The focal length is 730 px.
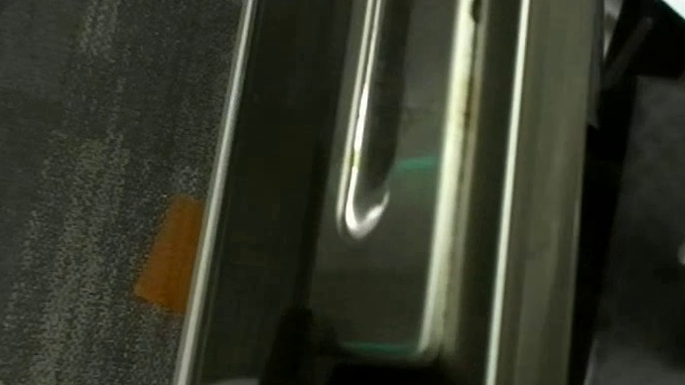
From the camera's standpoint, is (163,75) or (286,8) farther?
(163,75)

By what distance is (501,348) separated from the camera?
0.130 meters

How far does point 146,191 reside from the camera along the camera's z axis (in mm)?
864

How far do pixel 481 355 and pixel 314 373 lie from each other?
4.0 centimetres

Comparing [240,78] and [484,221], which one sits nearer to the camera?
[484,221]

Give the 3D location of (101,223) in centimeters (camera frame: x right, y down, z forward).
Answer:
(-27.1, 3.6, 83.7)

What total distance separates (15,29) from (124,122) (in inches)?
5.86

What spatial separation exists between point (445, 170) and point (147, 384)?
0.761 meters

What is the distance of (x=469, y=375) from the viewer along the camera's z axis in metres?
0.131

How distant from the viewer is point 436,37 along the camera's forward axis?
0.508 ft

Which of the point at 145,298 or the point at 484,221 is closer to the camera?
the point at 484,221

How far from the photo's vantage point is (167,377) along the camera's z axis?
0.840 metres

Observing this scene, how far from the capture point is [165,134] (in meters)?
0.885

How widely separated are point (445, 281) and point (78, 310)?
0.750m

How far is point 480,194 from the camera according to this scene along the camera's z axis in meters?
0.141

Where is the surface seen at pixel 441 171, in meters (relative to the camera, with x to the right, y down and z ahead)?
(0.020, -0.004, 0.144)

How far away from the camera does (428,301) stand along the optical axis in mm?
137
